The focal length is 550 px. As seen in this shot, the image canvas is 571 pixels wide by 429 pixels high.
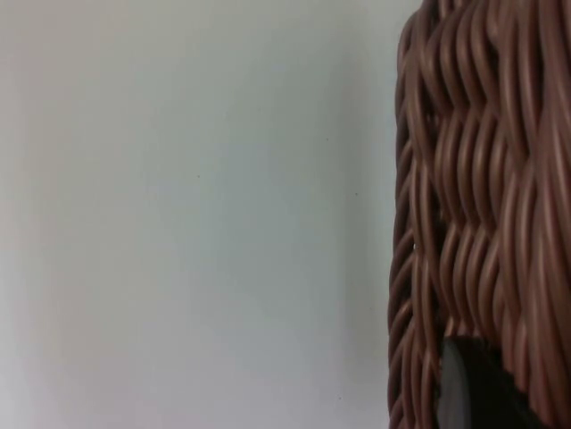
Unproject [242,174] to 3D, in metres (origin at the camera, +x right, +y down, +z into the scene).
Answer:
(-0.028, -0.030, 0.332)

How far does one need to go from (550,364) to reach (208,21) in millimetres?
288

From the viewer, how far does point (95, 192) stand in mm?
292

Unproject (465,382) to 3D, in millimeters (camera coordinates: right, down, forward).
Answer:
(29, 26, 92)

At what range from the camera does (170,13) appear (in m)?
0.315

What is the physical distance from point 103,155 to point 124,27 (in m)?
0.072

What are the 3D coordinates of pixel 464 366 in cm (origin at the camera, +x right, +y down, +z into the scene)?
(3.1, 2.5, 9.8)

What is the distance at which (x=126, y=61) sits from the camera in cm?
30.2

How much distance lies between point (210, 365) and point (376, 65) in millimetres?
229

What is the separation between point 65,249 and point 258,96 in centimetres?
14.4

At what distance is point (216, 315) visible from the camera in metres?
0.320

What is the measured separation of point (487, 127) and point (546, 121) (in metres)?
0.014

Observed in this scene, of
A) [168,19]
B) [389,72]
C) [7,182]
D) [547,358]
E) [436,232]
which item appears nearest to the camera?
[547,358]

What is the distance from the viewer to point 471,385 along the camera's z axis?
90 mm

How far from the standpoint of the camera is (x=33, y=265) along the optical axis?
0.907 ft

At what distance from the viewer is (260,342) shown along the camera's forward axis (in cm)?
33.3

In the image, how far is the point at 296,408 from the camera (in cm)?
34.3

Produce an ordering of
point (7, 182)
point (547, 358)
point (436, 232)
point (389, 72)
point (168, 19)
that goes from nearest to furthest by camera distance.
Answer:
point (547, 358)
point (436, 232)
point (7, 182)
point (168, 19)
point (389, 72)

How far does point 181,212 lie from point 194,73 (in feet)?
0.266

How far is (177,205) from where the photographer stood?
312mm

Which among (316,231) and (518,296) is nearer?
(518,296)

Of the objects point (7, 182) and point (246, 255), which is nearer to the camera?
point (7, 182)
